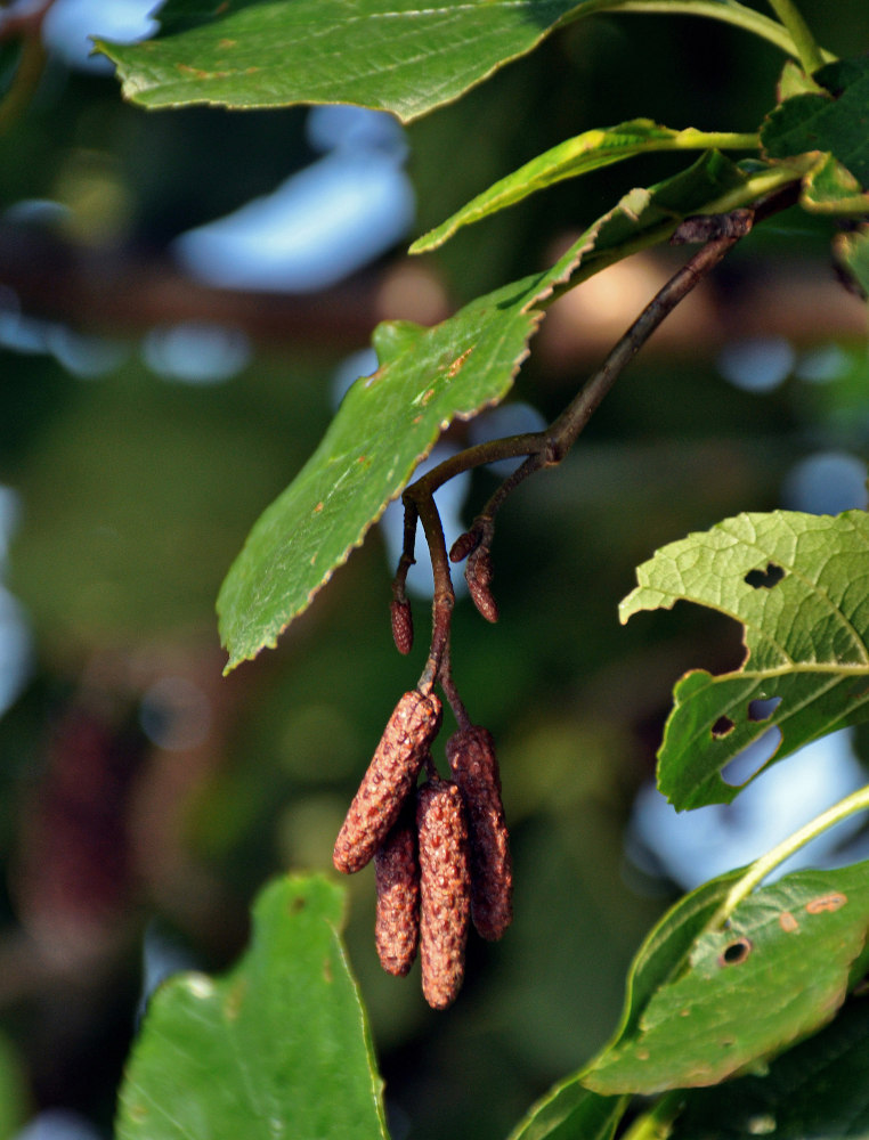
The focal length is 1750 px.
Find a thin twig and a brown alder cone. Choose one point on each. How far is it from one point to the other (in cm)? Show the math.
Thin twig: pixel (538, 455), depth: about 17.8 cm
Brown alder cone: pixel (441, 889), depth: about 19.2 cm
Difference in the image plane: about 4.8 cm
Depth difference = 19.2 - 17.8 = 1.4 cm
Total distance = sqrt(difference in the image plane^2 + depth difference^2) = sqrt(4.8^2 + 1.4^2) = 5.0 cm
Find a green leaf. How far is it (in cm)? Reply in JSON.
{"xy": [428, 407], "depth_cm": 17.9}
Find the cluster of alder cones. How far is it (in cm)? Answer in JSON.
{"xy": [431, 846], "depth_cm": 19.3}
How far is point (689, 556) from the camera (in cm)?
20.3
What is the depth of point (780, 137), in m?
0.20
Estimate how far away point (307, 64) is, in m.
0.22
